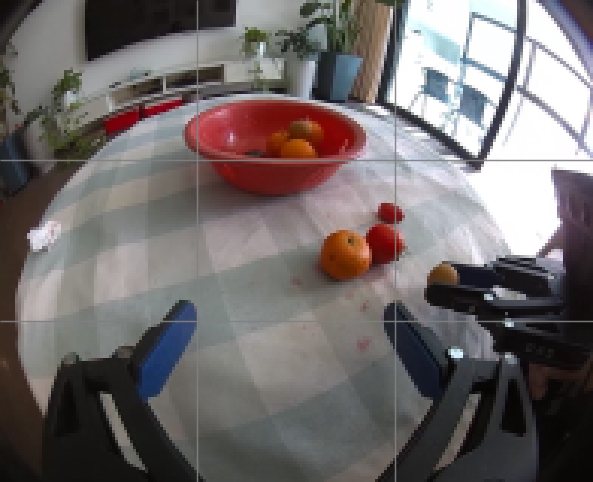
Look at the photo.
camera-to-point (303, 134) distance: 23.7 centimetres
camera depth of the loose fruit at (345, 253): 15.2 centimetres
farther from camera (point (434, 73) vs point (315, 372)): point (434, 73)
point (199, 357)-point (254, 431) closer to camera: point (254, 431)
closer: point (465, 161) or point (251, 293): point (251, 293)
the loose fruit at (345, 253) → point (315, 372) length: 8.1 centimetres
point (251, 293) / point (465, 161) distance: 228.7 centimetres
